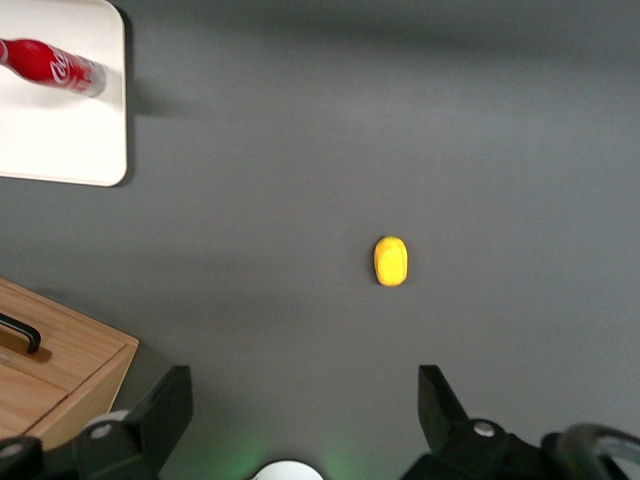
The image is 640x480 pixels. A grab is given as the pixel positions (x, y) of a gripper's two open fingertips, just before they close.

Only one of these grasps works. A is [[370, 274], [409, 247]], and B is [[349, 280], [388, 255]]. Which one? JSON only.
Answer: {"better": "A", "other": "finger_hits_object"}

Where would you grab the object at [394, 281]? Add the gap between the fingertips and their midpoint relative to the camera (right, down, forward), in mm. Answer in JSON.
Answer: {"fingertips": [[367, 259], [409, 257]], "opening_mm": 68, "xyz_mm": [104, 30, 630]}

